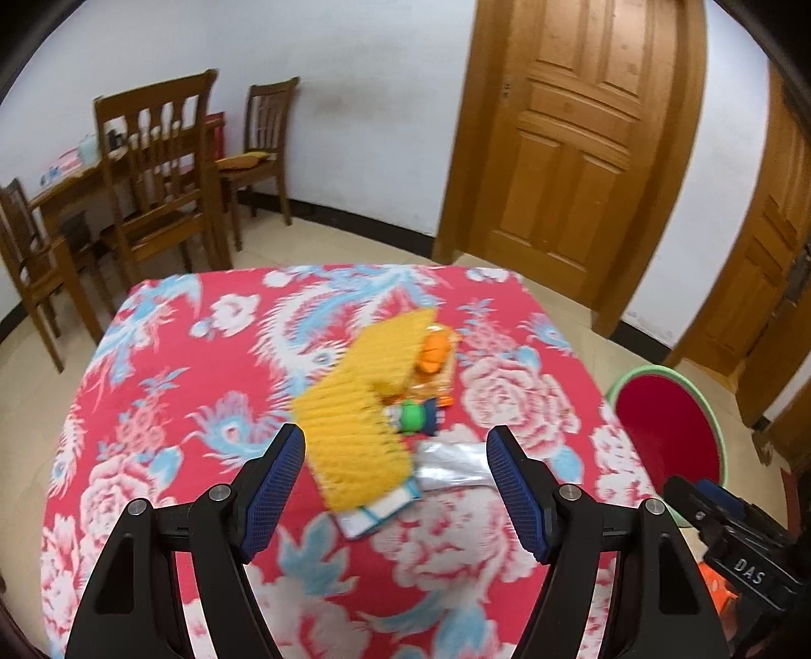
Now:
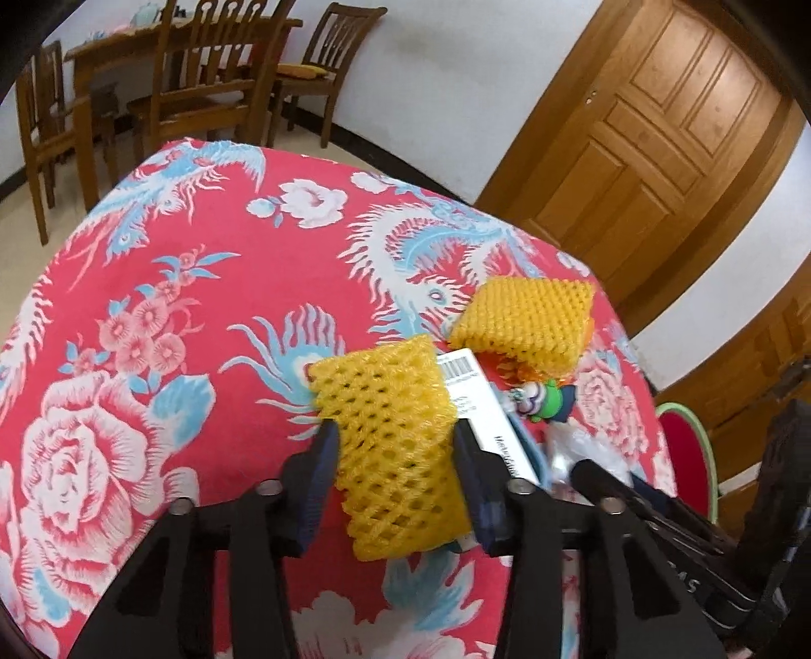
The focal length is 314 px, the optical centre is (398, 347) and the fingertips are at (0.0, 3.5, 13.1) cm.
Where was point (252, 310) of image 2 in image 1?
[198, 402]
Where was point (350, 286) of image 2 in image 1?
[257, 371]
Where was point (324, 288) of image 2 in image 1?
[240, 377]
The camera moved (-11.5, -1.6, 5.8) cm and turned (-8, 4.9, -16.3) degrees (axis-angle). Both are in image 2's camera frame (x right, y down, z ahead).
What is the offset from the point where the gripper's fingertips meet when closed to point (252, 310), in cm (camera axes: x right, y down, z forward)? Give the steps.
Match in image 1: (198, 402)
Lens distortion: too large to triangulate
Depth ≈ 15.4 cm
Right of the camera ≈ -7.8 cm
Down from the camera ≈ -2.0 cm
From the fingertips = (right, down, depth) - fingertips = (-7.8, -2.0, 15.4) - (0.0, 3.5, 13.1) = (-7.8, -5.5, 2.3) cm
If I closed now, would that point be between the fingertips? no
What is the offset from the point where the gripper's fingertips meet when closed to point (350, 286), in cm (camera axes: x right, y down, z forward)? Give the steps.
Match in image 1: (257, 371)
Lens distortion: too large to triangulate
Depth ≈ 18.9 cm
Right of the camera = (x - centre x) × depth / focal length = (350 - 398) × 18.9 / 314 = -2.9 cm
Down from the camera = (y - centre y) × depth / focal length = (286 - 347) × 18.9 / 314 = -3.7 cm
From the fingertips = (right, down, depth) - fingertips = (-2.9, -3.7, 18.9) - (0.0, 3.5, 13.1) = (-2.9, -7.2, 5.8) cm
If I closed now, would that point be between the fingertips? no
